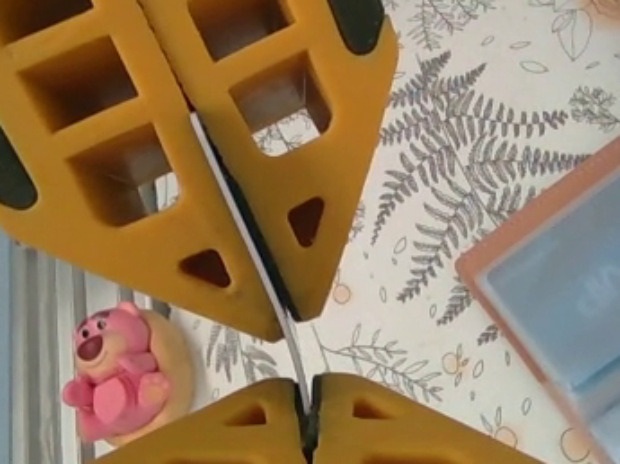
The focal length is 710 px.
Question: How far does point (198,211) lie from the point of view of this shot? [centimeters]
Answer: ~8.4 centimeters

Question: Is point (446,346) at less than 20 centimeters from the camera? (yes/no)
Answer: No

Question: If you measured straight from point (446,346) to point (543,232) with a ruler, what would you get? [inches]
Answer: ~2.3 inches

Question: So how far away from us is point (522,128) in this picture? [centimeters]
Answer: ~30.5 centimeters

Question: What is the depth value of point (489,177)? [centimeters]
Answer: ~30.4 centimeters

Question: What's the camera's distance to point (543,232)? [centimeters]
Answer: ~28.1 centimeters

